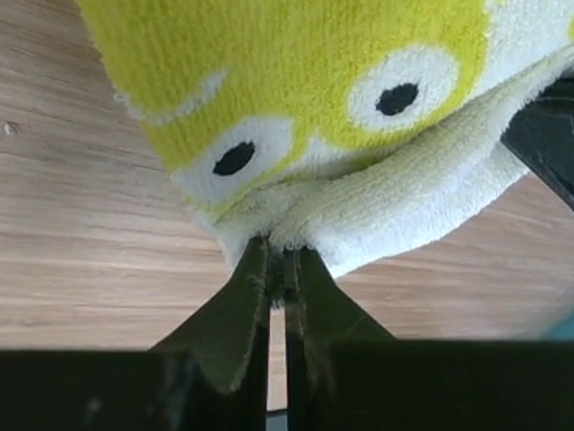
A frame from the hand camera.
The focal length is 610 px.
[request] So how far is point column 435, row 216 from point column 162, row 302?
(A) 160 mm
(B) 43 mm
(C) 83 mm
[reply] C
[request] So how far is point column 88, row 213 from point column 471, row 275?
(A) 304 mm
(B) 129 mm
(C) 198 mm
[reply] C
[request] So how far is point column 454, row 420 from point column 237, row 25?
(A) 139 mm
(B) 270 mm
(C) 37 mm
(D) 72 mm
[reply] D
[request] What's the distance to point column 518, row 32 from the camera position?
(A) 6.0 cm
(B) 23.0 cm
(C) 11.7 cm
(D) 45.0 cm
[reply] C
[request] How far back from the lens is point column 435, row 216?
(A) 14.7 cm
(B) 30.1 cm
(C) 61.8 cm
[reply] A
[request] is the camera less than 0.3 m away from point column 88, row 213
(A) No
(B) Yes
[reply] B
